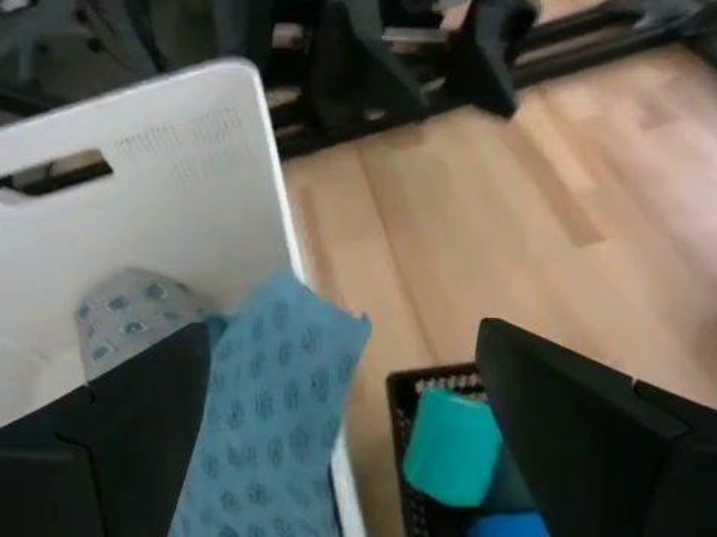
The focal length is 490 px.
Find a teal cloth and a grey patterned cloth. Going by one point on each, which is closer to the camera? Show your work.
Teal cloth: at (453, 449), depth: about 25.7 cm
Grey patterned cloth: at (141, 305), depth: about 36.4 cm
Compare the depths: 25.7 < 36.4
Answer: teal cloth
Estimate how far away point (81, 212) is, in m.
0.324
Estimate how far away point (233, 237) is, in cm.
35.8
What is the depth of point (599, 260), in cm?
38.8
